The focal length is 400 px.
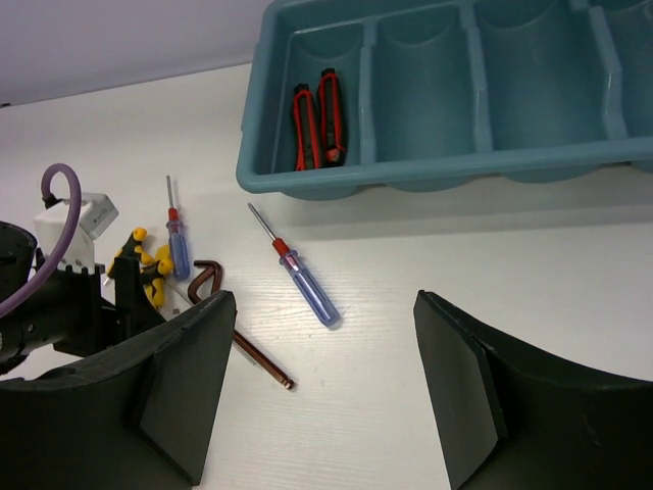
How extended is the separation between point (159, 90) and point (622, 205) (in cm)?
67.3

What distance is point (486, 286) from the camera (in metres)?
0.402

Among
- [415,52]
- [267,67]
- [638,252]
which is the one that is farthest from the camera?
[415,52]

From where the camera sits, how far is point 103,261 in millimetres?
547

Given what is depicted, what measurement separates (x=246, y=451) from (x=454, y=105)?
448mm

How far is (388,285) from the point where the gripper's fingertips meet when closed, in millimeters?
290

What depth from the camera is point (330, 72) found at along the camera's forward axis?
1.805ft

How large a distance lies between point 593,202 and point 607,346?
0.479ft

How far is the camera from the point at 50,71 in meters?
0.711

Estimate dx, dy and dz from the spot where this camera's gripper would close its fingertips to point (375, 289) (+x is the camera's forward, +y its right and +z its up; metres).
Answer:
(0.283, 0.057, -0.028)

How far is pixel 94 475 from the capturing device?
0.065 metres

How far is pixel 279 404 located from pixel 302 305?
4.13 inches

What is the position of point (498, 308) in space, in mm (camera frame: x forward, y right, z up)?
(391, 171, -64)

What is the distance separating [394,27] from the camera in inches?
20.97

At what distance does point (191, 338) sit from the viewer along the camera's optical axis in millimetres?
104

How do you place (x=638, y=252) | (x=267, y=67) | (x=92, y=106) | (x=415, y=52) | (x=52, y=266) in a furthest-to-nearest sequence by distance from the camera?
1. (x=92, y=106)
2. (x=415, y=52)
3. (x=267, y=67)
4. (x=638, y=252)
5. (x=52, y=266)

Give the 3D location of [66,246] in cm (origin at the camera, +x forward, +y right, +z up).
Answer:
(30.9, -19.9, -0.2)

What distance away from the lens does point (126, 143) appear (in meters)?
0.636

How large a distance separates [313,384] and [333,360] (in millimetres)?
30

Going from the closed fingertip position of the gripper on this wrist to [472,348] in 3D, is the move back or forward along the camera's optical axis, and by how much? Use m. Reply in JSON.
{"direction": "back", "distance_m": 0.060}

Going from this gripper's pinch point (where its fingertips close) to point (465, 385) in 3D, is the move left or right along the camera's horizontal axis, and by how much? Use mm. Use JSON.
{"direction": "right", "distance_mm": 33}

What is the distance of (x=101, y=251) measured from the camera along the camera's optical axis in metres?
0.556

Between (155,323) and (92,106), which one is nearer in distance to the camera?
(155,323)

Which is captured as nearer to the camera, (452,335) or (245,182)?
(452,335)

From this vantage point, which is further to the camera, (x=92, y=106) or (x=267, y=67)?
(x=92, y=106)

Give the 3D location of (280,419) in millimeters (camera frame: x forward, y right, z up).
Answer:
(403, -43, -177)

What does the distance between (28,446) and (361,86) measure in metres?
0.460
